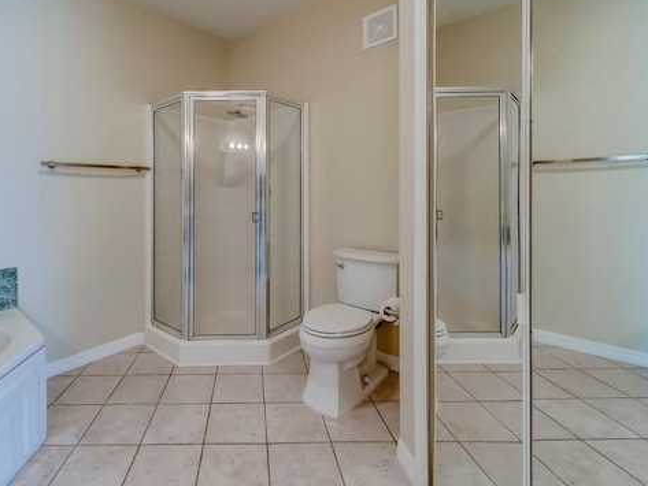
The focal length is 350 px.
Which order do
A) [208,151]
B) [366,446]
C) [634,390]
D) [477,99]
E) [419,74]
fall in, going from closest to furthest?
1. [634,390]
2. [477,99]
3. [419,74]
4. [366,446]
5. [208,151]

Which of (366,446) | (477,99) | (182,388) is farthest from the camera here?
(182,388)

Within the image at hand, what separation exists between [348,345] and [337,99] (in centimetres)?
167

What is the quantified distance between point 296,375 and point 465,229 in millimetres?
1595

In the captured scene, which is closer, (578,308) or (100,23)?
(578,308)

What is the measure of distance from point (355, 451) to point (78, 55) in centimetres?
285

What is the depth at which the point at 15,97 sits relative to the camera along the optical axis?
2096 mm

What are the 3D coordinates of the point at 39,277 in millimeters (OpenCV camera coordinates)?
(-1728, 203, 2262)

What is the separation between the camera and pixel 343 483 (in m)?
1.40

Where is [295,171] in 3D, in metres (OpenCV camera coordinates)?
(-0.21, -0.55, 2.68)

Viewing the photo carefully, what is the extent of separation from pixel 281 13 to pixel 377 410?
2.86 m

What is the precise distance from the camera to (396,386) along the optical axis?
212cm

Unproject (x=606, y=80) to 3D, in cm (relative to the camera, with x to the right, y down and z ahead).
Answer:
(57, -33, 67)

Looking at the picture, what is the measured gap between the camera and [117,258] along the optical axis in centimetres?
262

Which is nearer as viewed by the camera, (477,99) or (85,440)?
(477,99)

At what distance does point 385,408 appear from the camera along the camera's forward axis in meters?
1.89

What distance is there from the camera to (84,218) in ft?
8.00

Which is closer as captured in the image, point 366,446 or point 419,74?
point 419,74

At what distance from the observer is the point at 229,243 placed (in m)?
2.76

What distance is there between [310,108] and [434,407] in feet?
7.13

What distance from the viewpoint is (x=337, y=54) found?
2424mm

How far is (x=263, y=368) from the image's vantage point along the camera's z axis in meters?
2.39

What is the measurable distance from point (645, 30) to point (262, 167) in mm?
2185
